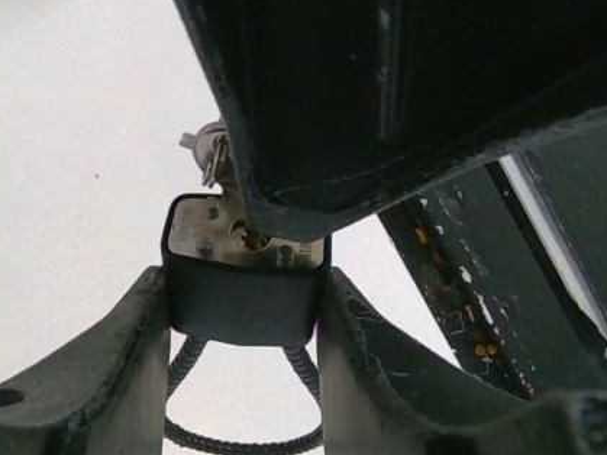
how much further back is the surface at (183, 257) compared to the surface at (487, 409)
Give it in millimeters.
The extra depth of the surface at (183, 257) over the surface at (487, 409) is 49 millimeters.

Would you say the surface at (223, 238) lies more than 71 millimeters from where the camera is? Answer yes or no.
Yes.

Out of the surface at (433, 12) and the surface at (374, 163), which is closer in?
Between the surface at (433, 12) and the surface at (374, 163), the one that comes first in depth is the surface at (433, 12).

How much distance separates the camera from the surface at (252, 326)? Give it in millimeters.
Measured from the camera, the surface at (252, 326) is 134 millimeters away.

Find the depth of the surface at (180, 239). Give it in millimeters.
The distance between the lens and the surface at (180, 239) is 126 millimeters.

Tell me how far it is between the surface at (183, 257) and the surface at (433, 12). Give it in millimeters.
The direct distance between the surface at (183, 257) and the surface at (433, 12) works out to 73 millimeters.

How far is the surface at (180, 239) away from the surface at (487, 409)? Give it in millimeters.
The actual distance between the surface at (180, 239) and the surface at (487, 409) is close to 71 millimeters.

